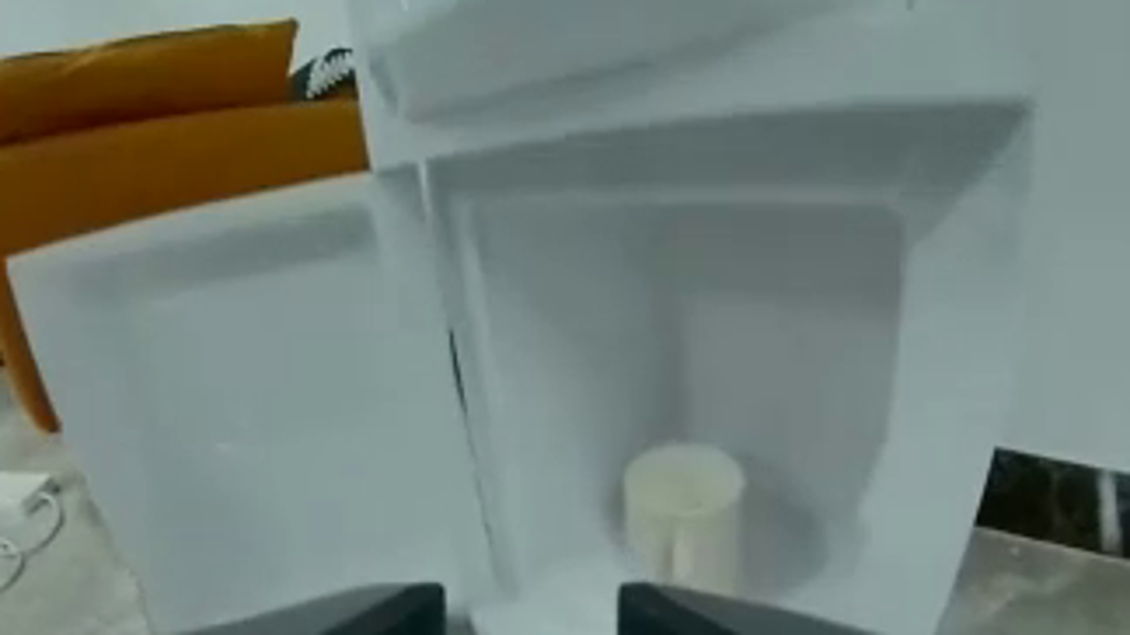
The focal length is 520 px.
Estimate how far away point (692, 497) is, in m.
0.320
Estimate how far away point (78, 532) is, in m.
0.601
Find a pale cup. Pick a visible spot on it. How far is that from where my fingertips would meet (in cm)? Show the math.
Where the fingertips would meet: at (488, 574), depth ≈ 10.7 cm
Pale cup: at (688, 507), depth ≈ 31.1 cm
Ahead = object depth − fingertip depth = 31.1 − 10.7 = 20.4 cm
Right of the fingertips ≈ 11.1 cm
Down from the fingertips ≈ 6.0 cm
Straight-line distance = √(ahead² + right² + down²) = √(20.4² + 11.1² + 6.0²) = 24.0 cm
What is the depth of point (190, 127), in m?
0.679
